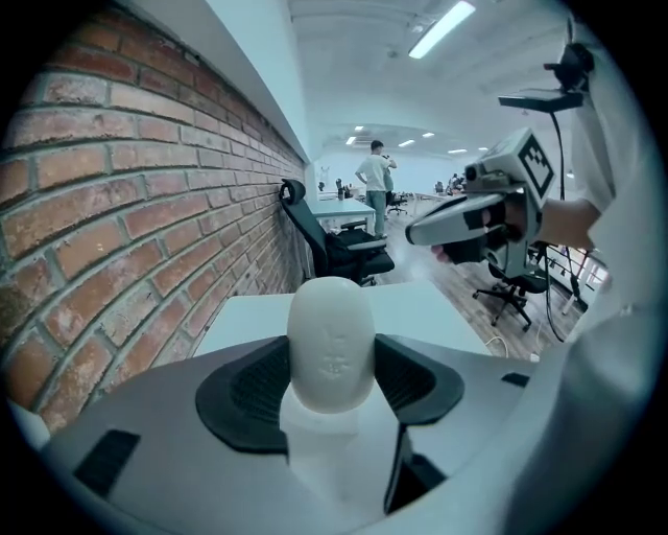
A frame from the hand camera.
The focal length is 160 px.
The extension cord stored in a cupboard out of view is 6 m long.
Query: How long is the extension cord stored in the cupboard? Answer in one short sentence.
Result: The extension cord is 6 m long.
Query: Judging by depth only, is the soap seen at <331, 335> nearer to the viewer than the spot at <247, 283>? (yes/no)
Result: Yes
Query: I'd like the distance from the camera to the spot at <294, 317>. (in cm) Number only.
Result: 9.2
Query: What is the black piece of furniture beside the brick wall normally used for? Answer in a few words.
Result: Sitting on.
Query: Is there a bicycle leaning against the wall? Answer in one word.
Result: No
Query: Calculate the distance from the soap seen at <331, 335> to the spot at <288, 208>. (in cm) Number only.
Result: 85.3
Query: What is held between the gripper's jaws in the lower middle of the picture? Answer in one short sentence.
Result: It is a smooth, white, rounded object with markings pressed into its front.
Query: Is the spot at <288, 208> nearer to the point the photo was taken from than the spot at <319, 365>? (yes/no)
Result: No
